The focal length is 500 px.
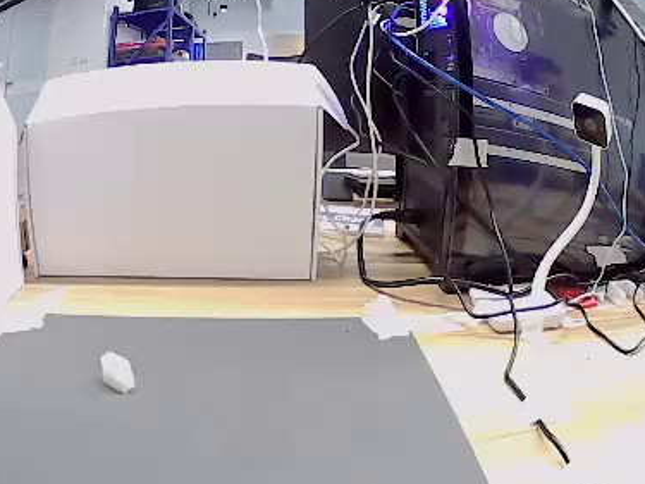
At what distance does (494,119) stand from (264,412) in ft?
1.220

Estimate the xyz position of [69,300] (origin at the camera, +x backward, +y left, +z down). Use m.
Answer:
(-0.457, 0.265, 0.059)

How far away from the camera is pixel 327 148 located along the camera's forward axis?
636 mm

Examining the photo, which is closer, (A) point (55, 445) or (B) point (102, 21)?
(A) point (55, 445)

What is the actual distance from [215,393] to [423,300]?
25.8 cm

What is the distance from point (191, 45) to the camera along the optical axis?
4303 millimetres

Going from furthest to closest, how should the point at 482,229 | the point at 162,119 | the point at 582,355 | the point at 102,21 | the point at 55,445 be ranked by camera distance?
the point at 102,21, the point at 482,229, the point at 162,119, the point at 582,355, the point at 55,445

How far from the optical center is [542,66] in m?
0.457

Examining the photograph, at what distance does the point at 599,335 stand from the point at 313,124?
39.2 centimetres

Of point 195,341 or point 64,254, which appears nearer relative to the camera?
point 195,341

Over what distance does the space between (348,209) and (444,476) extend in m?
0.603

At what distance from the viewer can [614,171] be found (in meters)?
0.509

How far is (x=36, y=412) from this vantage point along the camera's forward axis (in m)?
0.276

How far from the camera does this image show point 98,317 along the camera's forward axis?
16.87 inches

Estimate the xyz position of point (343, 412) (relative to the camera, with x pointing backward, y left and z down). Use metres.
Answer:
(-0.320, -0.016, 0.116)

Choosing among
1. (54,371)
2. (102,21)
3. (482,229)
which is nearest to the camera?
(54,371)

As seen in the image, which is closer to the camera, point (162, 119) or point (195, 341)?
point (195, 341)

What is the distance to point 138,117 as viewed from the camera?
46.1 cm

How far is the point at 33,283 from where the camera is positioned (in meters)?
0.492

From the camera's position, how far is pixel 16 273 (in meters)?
0.468

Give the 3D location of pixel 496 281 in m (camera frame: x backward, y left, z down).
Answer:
(-0.535, -0.207, 0.043)

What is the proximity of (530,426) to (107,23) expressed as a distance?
15.026ft

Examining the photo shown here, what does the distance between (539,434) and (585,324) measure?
0.751 feet
